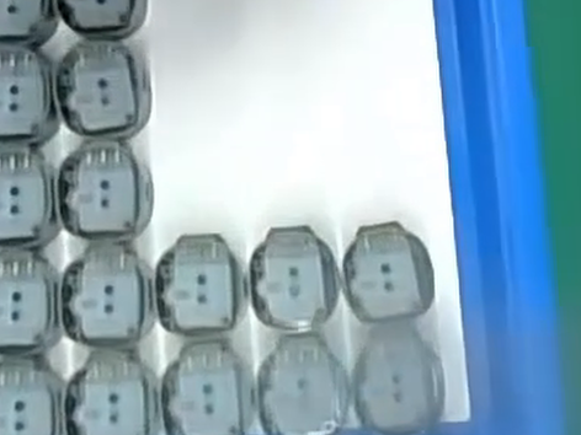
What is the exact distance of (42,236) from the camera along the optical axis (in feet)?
0.920

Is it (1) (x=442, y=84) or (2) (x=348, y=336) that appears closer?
(2) (x=348, y=336)

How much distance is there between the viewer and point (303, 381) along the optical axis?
0.274m

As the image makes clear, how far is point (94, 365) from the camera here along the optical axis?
27.7cm

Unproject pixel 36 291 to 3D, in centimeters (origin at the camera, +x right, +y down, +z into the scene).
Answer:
(-7.1, 2.0, 27.9)

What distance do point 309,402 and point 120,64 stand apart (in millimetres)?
110

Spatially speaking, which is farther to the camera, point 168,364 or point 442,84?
point 442,84

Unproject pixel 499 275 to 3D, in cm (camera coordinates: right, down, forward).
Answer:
(6.2, 1.7, 29.3)

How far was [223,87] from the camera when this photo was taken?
0.970 feet

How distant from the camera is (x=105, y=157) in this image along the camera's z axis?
282mm

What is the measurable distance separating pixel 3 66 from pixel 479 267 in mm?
152

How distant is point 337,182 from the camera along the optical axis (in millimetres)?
297

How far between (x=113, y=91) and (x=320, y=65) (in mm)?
64

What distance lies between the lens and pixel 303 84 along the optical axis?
0.982 ft

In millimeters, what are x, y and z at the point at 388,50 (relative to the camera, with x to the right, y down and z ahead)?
(30, -52, 302)

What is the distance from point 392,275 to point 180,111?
0.080 metres

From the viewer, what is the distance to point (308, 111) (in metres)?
0.299

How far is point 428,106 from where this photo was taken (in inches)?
11.86

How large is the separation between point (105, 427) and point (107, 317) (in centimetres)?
2.9

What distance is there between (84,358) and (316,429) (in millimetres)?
67
